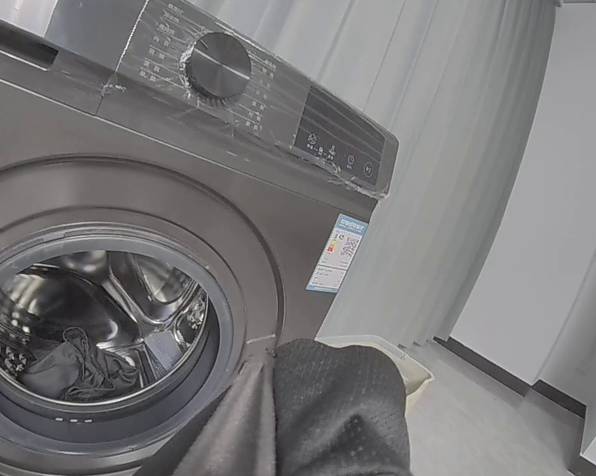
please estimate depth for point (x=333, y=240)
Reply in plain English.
45.3 cm or so.
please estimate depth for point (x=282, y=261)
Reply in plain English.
41.7 cm or so.
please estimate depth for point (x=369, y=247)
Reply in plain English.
142.1 cm or so.
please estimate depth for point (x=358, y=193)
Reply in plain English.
44.2 cm or so.
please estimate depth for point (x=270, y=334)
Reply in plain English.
46.5 cm or so.
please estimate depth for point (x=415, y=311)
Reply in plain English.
193.0 cm or so.
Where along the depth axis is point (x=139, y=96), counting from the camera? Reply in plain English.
Roughly 24.5 cm.
